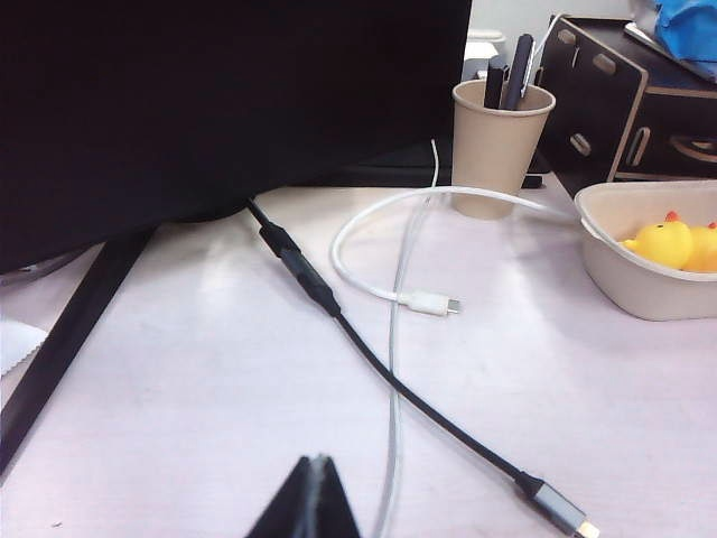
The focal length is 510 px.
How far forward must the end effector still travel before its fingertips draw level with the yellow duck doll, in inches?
9.4 inches.

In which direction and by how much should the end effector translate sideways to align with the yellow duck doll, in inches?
Right 8.1 inches.

